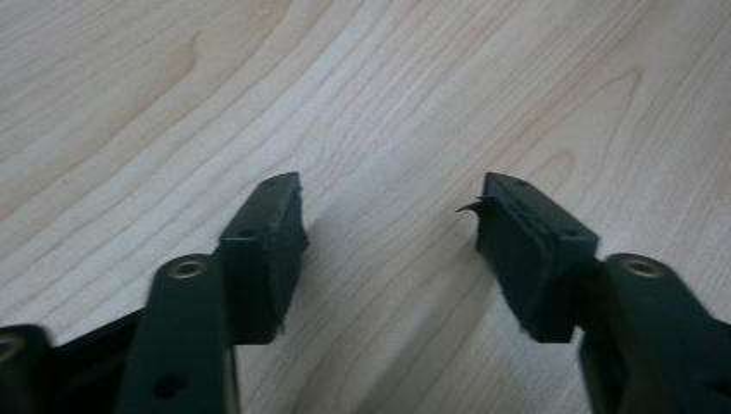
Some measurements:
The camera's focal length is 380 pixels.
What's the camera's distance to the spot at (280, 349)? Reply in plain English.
I'd say 100 mm.
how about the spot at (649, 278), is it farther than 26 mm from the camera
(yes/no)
yes
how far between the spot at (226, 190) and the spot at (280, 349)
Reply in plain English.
It comes to 52 mm.
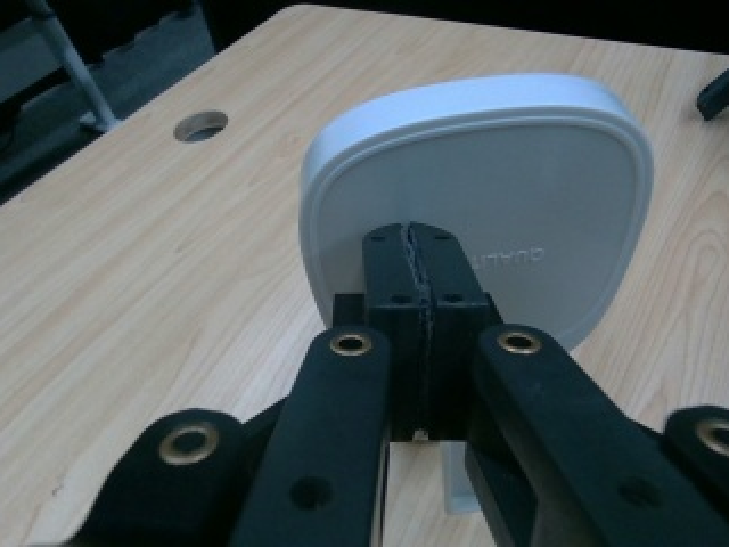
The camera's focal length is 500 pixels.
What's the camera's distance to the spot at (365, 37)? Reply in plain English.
I'd say 535 mm.
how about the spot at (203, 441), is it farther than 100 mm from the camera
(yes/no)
no
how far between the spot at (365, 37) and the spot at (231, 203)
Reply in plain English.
It comes to 276 mm.
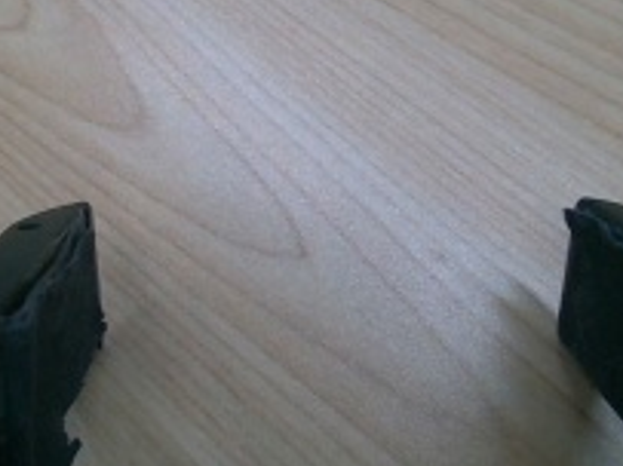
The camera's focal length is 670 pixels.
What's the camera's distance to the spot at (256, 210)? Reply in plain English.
I'd say 141 mm.
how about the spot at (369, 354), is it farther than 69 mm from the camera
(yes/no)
yes
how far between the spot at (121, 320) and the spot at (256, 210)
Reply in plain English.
It comes to 36 mm.
